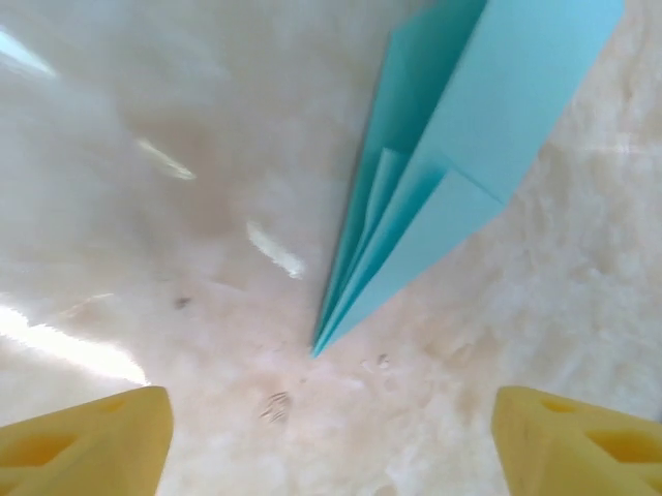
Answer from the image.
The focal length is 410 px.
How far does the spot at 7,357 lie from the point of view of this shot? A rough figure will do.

Depth: 12 centimeters.

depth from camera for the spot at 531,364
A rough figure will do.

Close to 28 centimeters.

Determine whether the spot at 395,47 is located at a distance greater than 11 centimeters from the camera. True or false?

True

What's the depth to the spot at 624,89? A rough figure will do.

It's roughly 24 centimeters from the lens.

